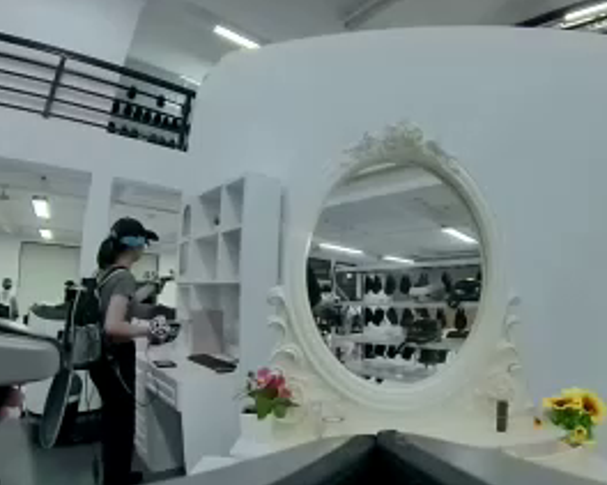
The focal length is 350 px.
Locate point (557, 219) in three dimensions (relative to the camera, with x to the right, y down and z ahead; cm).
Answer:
(74.0, -7.9, 85.2)

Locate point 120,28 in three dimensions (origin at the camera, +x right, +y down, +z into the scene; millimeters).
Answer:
(-2386, -2677, 3961)

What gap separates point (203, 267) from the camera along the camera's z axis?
2519mm

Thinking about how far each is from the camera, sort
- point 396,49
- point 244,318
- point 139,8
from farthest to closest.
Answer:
point 139,8 → point 244,318 → point 396,49

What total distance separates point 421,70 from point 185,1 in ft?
14.799

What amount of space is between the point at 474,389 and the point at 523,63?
1146 millimetres

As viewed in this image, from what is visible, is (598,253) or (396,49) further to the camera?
(396,49)

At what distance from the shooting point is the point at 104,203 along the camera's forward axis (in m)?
3.630

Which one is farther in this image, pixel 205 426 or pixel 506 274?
pixel 205 426

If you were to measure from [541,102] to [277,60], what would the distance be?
2.015 meters

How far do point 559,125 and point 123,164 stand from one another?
4.088 meters

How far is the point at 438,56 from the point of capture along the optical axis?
1.376 m

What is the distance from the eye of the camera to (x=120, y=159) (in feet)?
12.451

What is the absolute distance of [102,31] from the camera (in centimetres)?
380.2

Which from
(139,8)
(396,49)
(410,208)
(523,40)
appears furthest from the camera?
(139,8)

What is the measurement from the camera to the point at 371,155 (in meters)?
0.836

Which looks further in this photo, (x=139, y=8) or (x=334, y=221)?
(x=139, y=8)

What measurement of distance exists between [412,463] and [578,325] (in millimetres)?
995

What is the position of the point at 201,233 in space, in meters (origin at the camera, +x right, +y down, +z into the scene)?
(-0.743, -0.070, 2.546)

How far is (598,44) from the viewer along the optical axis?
84.3 cm

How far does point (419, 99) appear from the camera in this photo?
1.400 metres

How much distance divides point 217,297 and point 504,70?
6.789ft

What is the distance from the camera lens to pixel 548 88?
37.43 inches
